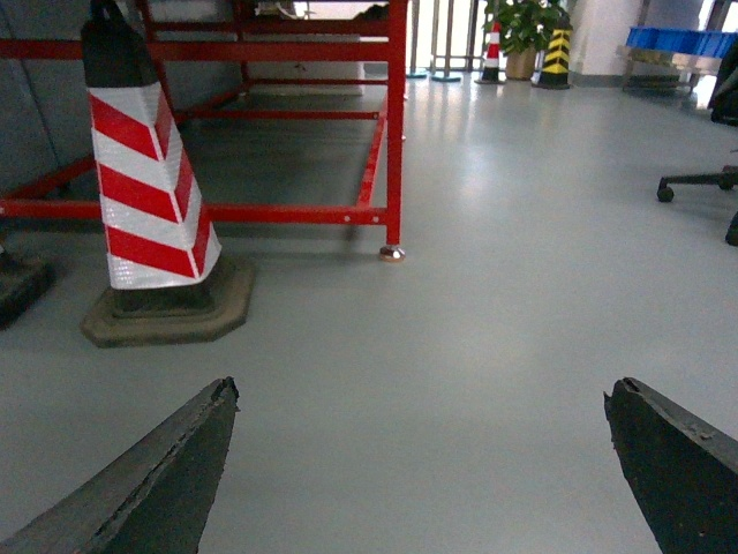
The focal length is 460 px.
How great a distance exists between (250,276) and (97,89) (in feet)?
1.75

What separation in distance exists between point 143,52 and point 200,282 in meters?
0.47

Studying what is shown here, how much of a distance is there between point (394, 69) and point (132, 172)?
0.62 metres

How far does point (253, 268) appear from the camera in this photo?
49.54 inches

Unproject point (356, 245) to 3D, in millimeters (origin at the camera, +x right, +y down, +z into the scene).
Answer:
(-60, -128, 1443)

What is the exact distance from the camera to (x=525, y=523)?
2.224ft

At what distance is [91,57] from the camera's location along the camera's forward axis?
84.0 cm

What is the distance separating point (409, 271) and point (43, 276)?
3.168 ft

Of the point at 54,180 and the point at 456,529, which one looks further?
the point at 54,180

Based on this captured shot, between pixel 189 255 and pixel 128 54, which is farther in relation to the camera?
pixel 189 255

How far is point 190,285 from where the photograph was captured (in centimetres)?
103.8

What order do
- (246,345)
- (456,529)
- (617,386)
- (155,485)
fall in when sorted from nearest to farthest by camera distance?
(155,485) → (617,386) → (456,529) → (246,345)

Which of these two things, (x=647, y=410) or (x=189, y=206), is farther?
(x=189, y=206)

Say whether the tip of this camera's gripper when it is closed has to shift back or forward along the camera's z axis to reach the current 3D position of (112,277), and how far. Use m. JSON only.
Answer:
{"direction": "forward", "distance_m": 0.909}

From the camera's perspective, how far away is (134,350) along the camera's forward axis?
1.00 metres

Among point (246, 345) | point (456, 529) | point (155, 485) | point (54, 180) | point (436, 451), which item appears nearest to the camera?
point (155, 485)

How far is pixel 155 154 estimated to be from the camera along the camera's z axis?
0.92 meters

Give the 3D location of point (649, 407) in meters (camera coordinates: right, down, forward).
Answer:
(0.051, 0.023, 0.085)

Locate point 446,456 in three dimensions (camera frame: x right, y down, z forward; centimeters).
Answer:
(11.9, 28.6, 77.4)

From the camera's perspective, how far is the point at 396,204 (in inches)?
50.13

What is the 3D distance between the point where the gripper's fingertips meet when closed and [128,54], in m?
0.99

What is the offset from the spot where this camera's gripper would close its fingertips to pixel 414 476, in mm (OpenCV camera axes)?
(53, 284, 643)

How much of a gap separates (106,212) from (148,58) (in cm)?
32.0

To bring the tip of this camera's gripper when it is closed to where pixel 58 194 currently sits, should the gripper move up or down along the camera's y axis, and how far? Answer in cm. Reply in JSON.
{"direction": "up", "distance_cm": 36.8}

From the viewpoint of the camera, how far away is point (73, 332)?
41.34 inches

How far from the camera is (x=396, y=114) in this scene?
3.755 feet

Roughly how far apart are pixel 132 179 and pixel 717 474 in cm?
105.1
